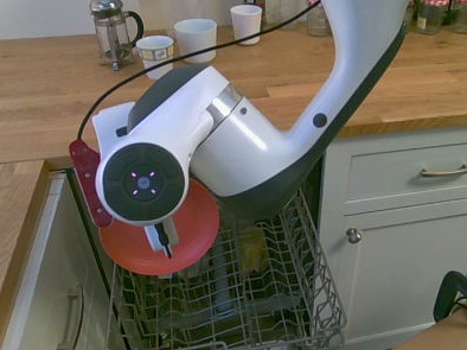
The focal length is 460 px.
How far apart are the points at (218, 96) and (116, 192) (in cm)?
13.3
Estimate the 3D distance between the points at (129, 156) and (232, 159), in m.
0.102
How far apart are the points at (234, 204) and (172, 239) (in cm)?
14.0
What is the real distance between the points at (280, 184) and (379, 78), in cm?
13.8
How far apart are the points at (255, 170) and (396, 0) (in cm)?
19.8
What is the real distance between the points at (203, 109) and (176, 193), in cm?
8.7
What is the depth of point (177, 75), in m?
0.444
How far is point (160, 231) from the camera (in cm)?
55.9
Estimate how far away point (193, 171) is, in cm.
47.9
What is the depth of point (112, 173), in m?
0.394
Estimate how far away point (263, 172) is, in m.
0.460
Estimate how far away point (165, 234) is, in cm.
57.7
